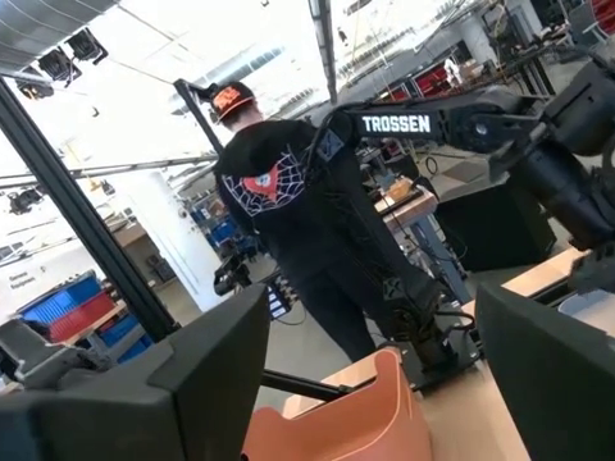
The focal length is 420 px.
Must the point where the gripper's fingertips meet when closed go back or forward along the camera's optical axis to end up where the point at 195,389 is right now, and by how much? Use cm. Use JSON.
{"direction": "back", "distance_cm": 4.5}

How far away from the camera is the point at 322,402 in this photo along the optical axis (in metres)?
0.74

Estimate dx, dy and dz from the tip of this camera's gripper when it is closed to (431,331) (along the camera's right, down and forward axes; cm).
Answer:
(17.7, 14.1, 53.2)

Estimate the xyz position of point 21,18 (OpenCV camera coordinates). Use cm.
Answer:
(-149.3, -111.1, 226.2)

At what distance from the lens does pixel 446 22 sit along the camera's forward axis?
185.70 inches

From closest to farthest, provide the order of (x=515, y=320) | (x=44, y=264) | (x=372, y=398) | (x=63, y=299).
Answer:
1. (x=515, y=320)
2. (x=372, y=398)
3. (x=63, y=299)
4. (x=44, y=264)

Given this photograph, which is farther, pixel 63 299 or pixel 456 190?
pixel 63 299

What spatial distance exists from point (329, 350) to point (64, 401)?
9.513 ft

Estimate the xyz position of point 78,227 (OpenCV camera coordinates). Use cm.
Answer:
(-34.2, -0.5, 64.7)

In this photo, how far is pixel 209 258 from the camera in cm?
491.8

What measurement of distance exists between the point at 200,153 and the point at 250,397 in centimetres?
526.6

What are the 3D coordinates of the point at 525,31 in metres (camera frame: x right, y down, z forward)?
(2.615, -2.385, 4.706)

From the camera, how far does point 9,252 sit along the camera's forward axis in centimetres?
443.0

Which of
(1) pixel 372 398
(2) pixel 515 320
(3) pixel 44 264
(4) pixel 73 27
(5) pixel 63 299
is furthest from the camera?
(3) pixel 44 264

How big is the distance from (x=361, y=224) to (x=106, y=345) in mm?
3637

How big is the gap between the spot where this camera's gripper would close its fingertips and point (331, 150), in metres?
0.49

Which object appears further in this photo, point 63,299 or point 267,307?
point 63,299

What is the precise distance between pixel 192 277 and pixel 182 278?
0.11 m

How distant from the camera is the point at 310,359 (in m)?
2.87

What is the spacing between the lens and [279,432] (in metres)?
0.65

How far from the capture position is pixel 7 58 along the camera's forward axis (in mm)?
2501

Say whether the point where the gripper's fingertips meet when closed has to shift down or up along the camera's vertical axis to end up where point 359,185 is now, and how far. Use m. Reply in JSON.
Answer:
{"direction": "up", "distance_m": 0.085}

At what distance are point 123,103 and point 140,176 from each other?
81.2cm

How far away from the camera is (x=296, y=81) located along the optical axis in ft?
15.93

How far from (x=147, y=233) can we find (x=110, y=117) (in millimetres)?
1297

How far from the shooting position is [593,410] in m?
0.06

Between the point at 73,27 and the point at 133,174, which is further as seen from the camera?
the point at 133,174
